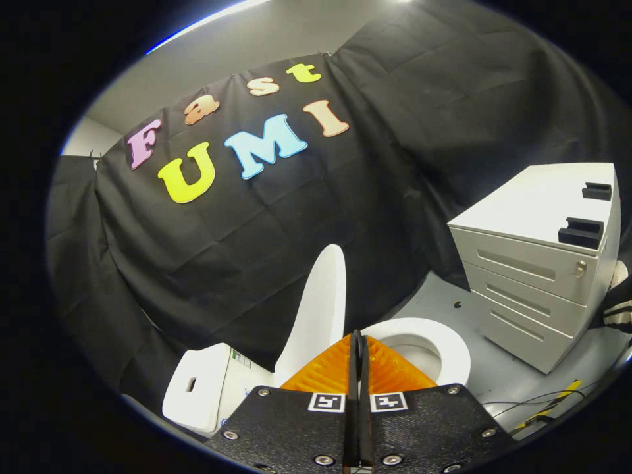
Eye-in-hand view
### Range to the grey floor at (501, 368)? A rough figure will do.
approximately 366 mm

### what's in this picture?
A fisheye view of a gripper with orange fingers in front of a white toilet with its lid up, with a white drawer cabinet to the right and black cloth hung behind with colourful letters on it.

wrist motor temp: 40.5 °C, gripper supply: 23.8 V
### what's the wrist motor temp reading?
The wrist motor is at 40.5 °C.

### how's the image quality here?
It's well lit and fairly sharp, with strong fisheye distortion and black corners.

### Measure the spot at pixel (436, 91) to the spot at pixel (300, 212), straight line. A rough figure will do.
approximately 943 mm

### In the actual world, the white drawer cabinet at (540, 263) is how far from the grey floor at (501, 368)? A rough figure will do.
approximately 526 mm

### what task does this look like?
Probably lifting or lowering the toilet lid

